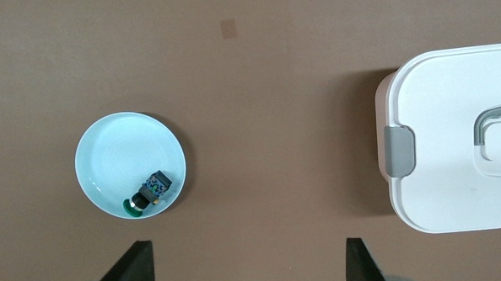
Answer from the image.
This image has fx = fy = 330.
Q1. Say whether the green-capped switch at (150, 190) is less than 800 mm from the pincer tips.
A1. Yes

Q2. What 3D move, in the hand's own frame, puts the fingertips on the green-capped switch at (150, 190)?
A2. 192 mm to the left, 82 mm down and 368 mm forward

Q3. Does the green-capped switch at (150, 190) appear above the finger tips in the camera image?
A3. Yes

